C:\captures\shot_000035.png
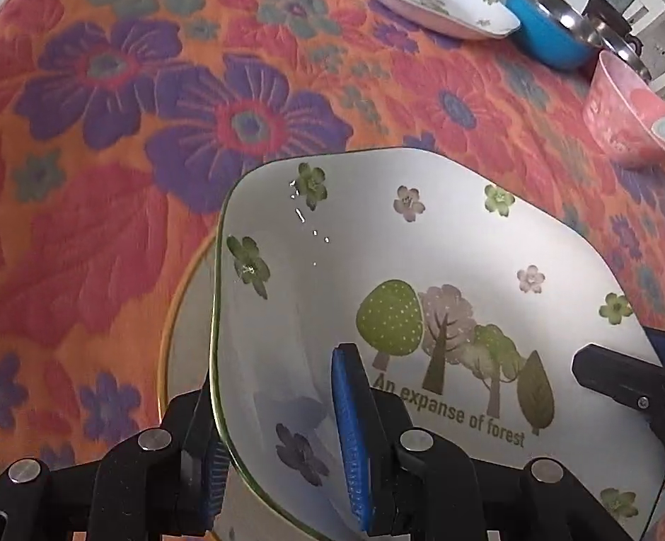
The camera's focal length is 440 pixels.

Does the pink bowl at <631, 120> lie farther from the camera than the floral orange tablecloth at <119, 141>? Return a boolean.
true

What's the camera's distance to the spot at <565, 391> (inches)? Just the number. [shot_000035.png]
6.4

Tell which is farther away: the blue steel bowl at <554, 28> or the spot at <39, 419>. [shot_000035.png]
blue steel bowl at <554, 28>

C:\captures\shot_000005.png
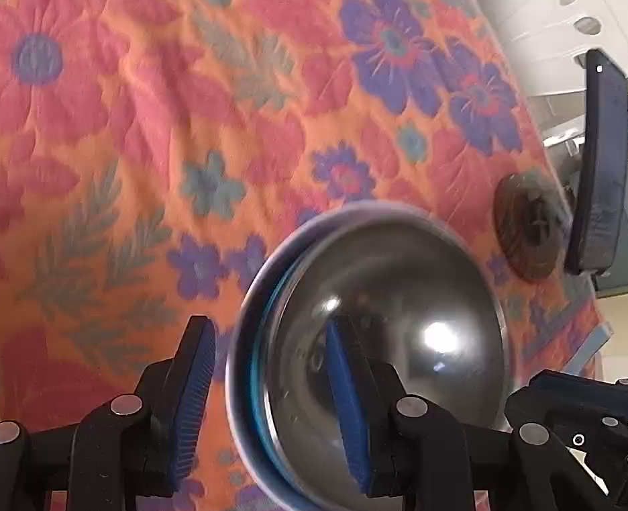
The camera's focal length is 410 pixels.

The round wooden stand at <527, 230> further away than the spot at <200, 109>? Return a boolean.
true

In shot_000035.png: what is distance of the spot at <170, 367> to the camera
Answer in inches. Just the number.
5.1

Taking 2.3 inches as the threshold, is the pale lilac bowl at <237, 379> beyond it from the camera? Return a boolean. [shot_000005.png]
true

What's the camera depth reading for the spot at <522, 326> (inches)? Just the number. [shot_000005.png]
11.5

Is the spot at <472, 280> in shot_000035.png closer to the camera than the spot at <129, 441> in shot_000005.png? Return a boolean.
false

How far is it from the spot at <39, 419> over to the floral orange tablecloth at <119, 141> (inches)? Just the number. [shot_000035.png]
5.3

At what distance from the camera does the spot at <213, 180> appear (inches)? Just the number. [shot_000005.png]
7.9

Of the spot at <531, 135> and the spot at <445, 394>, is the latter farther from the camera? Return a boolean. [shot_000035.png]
false

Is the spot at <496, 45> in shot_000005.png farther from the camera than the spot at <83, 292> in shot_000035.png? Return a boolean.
true

